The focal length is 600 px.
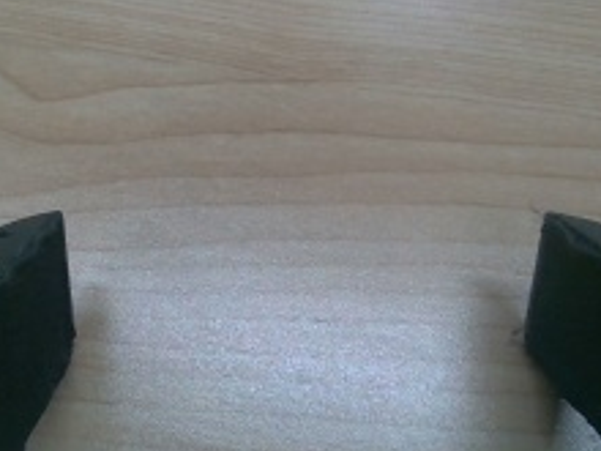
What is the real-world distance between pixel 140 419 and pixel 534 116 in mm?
100

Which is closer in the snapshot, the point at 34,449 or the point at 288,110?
the point at 34,449

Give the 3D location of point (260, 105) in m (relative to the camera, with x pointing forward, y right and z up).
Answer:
(0.127, -0.009, 0.026)

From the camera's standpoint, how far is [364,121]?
0.418 ft

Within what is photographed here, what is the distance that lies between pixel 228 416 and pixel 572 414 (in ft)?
0.188

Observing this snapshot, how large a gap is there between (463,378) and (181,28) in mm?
96

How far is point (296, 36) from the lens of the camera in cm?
13.7

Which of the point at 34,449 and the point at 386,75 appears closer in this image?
the point at 34,449

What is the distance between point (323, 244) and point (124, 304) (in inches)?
1.51

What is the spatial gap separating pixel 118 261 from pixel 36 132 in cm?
3.6

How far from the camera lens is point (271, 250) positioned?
0.112 meters

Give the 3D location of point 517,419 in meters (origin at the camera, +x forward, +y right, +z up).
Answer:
(0.102, 0.036, -0.032)

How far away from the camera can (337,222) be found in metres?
0.116

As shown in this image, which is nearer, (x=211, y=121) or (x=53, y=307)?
(x=53, y=307)

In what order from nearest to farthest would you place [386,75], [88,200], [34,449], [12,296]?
[12,296], [34,449], [88,200], [386,75]

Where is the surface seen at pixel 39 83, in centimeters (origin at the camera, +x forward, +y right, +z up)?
(12.6, -5.8, 3.1)

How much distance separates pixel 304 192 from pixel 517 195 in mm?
42

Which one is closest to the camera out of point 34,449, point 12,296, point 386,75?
point 12,296

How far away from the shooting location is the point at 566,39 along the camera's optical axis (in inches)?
5.61

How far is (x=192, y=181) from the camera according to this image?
0.117 m

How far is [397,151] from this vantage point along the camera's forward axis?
0.125m

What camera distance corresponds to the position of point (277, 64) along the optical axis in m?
0.133

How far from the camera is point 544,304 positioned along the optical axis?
89 mm
